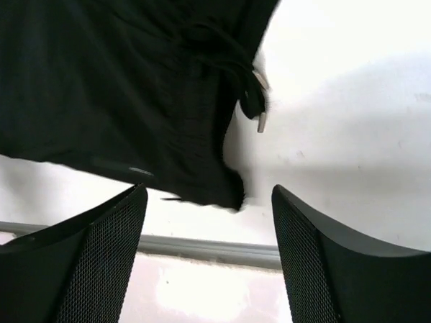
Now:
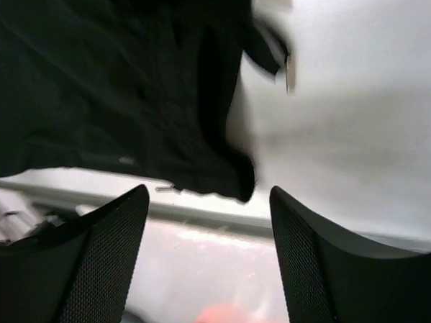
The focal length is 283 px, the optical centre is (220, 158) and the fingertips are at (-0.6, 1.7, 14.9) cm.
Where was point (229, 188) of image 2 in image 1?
[225, 199]
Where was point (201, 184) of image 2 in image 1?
[202, 196]
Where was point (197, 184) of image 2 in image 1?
[198, 196]
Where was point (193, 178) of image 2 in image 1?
[194, 191]
